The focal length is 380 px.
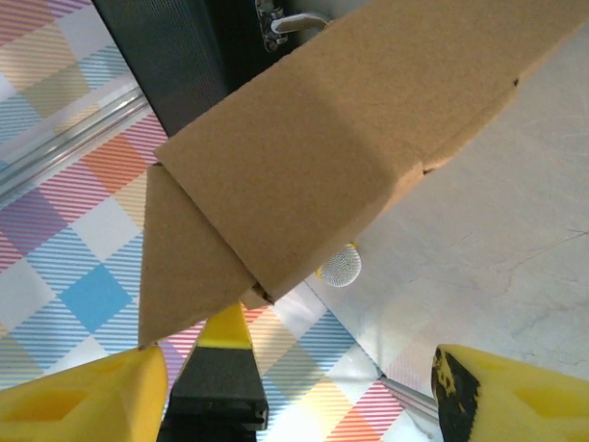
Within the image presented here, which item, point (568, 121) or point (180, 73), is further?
point (180, 73)

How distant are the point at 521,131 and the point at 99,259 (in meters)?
0.677

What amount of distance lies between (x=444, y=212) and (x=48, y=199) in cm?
67.2

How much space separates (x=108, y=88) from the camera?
64.2cm

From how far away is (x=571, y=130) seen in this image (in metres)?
0.161

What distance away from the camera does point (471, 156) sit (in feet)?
0.694

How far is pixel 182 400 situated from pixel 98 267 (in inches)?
20.34

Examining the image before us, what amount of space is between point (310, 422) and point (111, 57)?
0.724 metres

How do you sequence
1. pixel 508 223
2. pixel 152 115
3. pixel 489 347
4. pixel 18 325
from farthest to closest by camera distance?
pixel 152 115, pixel 18 325, pixel 489 347, pixel 508 223

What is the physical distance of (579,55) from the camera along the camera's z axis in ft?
0.462

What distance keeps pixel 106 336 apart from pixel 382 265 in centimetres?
51.4

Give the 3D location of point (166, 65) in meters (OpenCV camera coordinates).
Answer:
(-0.098, -0.119, 0.287)

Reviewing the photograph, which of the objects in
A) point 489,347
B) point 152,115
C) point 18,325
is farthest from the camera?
point 152,115

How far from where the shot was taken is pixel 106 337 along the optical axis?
64.9 cm

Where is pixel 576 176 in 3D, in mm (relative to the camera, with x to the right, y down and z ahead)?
(130, -20, 173)

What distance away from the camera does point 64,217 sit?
664 mm

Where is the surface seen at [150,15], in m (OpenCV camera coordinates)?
(-0.095, -0.135, 0.247)

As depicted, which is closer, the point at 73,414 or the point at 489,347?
the point at 73,414

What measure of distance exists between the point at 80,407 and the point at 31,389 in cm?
1.3

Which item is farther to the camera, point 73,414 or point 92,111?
point 92,111

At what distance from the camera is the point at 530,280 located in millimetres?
240

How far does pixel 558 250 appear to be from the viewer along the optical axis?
208 mm

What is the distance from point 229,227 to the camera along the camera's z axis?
0.296ft
